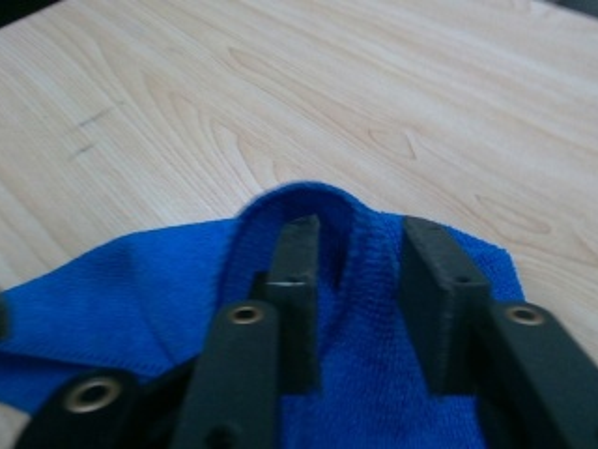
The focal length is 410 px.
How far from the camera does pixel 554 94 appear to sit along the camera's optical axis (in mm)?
229

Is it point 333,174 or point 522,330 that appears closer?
point 522,330

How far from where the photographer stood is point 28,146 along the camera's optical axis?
245mm

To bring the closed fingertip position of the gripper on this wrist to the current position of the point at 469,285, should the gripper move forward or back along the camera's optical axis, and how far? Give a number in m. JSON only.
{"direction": "back", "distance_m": 0.039}

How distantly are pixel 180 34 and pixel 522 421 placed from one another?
316 millimetres

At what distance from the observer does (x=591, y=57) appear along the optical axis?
0.805ft

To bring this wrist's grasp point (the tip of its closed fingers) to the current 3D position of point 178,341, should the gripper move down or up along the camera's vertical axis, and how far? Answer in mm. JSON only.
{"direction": "down", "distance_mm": 37}

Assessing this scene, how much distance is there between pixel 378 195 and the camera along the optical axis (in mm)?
201

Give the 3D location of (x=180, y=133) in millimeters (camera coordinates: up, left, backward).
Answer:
(52, 68, -239)

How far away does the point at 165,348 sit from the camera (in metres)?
0.15

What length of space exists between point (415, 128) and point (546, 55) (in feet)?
0.36

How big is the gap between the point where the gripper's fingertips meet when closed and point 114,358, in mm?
103

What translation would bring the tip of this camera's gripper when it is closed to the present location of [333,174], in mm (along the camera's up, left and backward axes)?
(32, -2, -100)

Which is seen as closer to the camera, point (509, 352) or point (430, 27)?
point (509, 352)

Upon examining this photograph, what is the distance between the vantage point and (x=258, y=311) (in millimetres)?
70

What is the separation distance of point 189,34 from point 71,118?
0.335 ft

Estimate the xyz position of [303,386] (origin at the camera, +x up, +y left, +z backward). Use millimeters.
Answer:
(-29, -1, -72)

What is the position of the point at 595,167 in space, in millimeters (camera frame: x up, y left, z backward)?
(29, -152, -197)

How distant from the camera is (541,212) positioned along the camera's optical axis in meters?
0.19

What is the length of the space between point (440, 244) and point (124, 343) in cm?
12.8

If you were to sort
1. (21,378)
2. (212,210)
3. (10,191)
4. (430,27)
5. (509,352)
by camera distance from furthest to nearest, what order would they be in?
(430,27) → (10,191) → (212,210) → (21,378) → (509,352)

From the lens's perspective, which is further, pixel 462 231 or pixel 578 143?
pixel 578 143

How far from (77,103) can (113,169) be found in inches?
2.72

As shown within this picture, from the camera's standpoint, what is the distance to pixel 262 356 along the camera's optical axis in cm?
5.9

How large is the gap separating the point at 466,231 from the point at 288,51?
0.17 metres

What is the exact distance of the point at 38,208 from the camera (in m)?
0.22

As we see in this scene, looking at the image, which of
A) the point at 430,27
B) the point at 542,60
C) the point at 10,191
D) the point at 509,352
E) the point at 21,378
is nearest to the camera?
the point at 509,352
